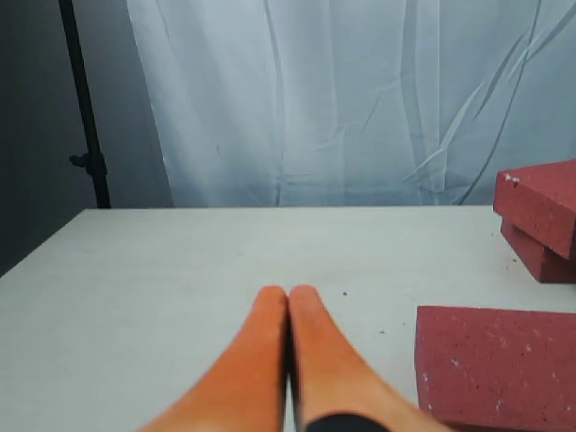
(1) the camera and the lone brick seen at (505, 371) less than 800 millimeters apart?
1: No
2: Yes
Solution: 2: Yes
(2) Measure the straight-line distance from the lone brick seen at (505, 371) to the dark stand pole seen at (81, 107).
1: 671 millimeters
2: 352 millimeters
3: 97 millimeters
4: 184 millimeters
Solution: 1: 671 millimeters
(3) In this picture, how far from the camera is the dark stand pole seen at (81, 107)?
1: 718 millimeters
2: 499 millimeters
3: 1491 millimeters
4: 1035 millimeters
Solution: 1: 718 millimeters
(4) At what distance from the camera does the spot at (311, 336) appear?
1: 47 millimeters
2: 173 millimeters
3: 90 millimeters
4: 333 millimeters
Solution: 3: 90 millimeters
(5) Next, the distance between the spot at (203, 401) and the spot at (0, 15).
1: 416 millimeters
2: 1735 millimeters
3: 850 millimeters
4: 3543 millimeters
Solution: 3: 850 millimeters
(6) Depth reading at the spot at (265, 340)?
1: 265 millimeters
2: 89 millimeters
3: 184 millimeters
4: 128 millimeters
Solution: 2: 89 millimeters
(7) Pick the nearer of the spot at (305, 259) and the spot at (0, 15).
1: the spot at (0, 15)
2: the spot at (305, 259)
Solution: 2: the spot at (305, 259)
(8) The spot at (311, 336) from the spot at (265, 340), distance? [mm] Roughly is fine.
Solution: 9 millimeters
